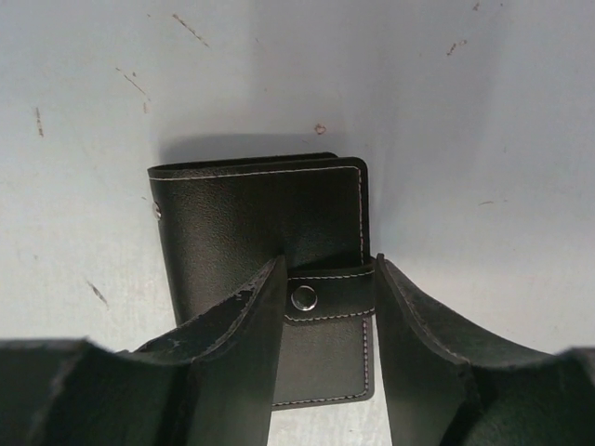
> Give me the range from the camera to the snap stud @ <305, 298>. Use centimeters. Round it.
15 cm
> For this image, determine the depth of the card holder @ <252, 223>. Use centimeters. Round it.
15 cm
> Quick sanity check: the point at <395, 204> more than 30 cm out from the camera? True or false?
False
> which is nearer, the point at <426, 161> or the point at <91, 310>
The point at <426, 161>
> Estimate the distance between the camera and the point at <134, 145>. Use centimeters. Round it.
16 cm
